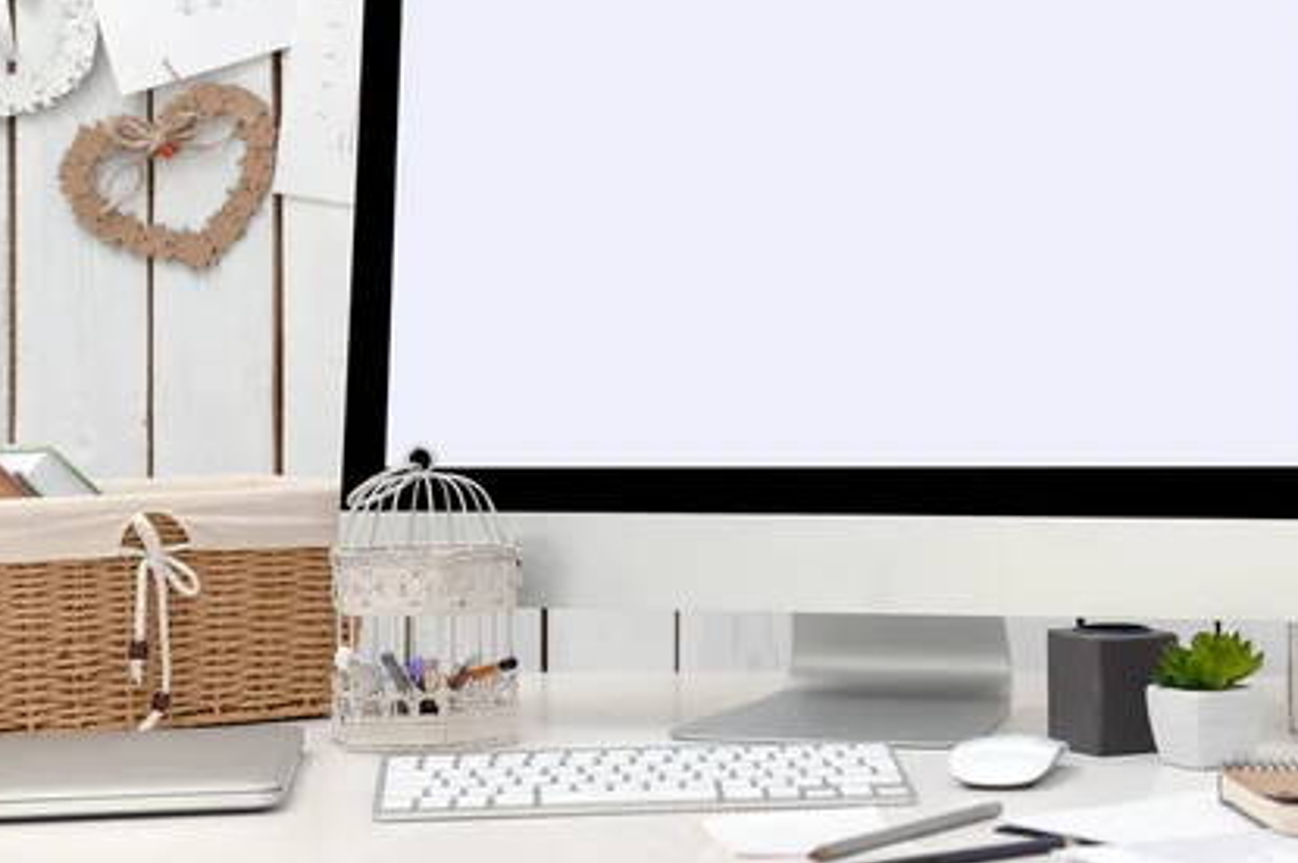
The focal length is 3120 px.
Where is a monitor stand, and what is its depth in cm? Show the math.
Location: (880, 683)
Endpoints: (674, 733), (1008, 664)
Span in the image = √((1008 − 674)² + (733 − 664)²) = 341 px
Real span ≈ 21.2 cm
Distance = focal length × real span / span in the image = 3120 × 21.2 / 341 = 194.0 cm
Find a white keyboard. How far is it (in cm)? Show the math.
Location: (639, 783)
Endpoints: (376, 789), (902, 770)
Span in the image = √((902 − 376)² + (789 − 770)²) = 526 px
Real span ≈ 27.6 cm
Distance = focal length × real span / span in the image = 3120 × 27.6 / 526 = 163.7 cm
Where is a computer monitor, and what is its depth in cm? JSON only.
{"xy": [880, 264], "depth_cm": 184.7}
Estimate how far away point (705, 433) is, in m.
1.85
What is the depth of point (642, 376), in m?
1.86
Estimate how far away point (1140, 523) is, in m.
1.79
